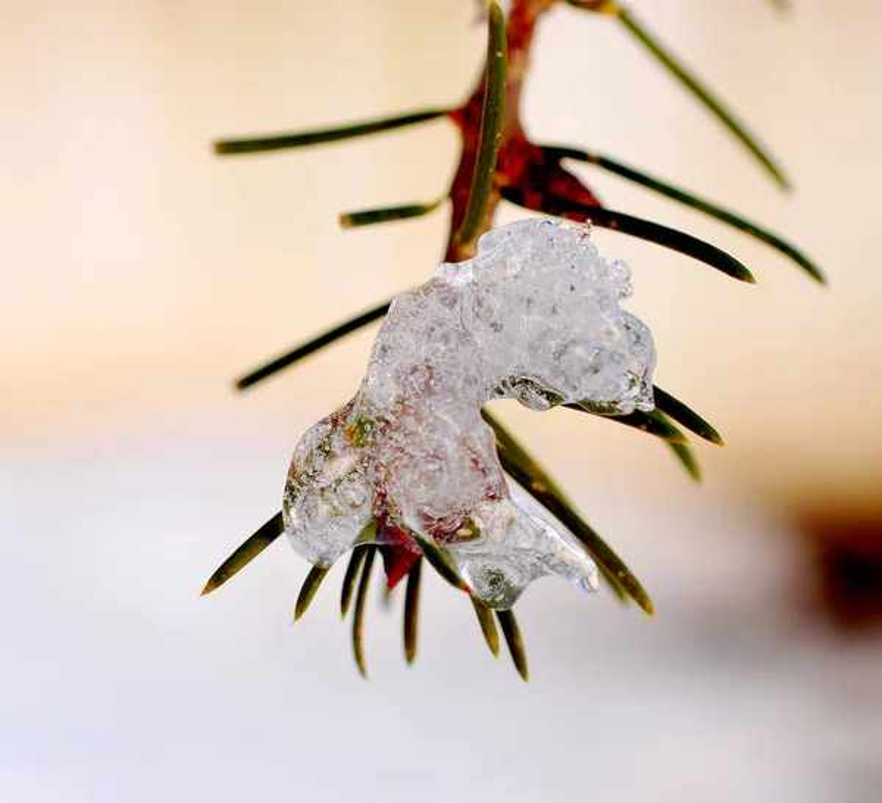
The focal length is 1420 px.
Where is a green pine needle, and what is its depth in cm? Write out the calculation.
Location: (693, 202)
Edges: (549, 146), (825, 278)
Apparent size = sqrt((825 - 549)**2 + (278 - 146)**2) = 306 px
Physical size ~ 1.9 cm
Depth = focal length * physical size / apparent size = 1420 * 1.9 / 306 = 8.8 cm
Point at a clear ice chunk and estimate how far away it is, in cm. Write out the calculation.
Location: (443, 393)
Edges: (328, 564), (596, 249)
Apparent size = sqrt((596 - 328)**2 + (564 - 249)**2) = 414 px
Physical size ~ 2.2 cm
Depth = focal length * physical size / apparent size = 1420 * 2.2 / 414 = 7.5 cm
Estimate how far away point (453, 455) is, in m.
0.07
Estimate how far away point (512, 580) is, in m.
0.07
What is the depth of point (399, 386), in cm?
7.5
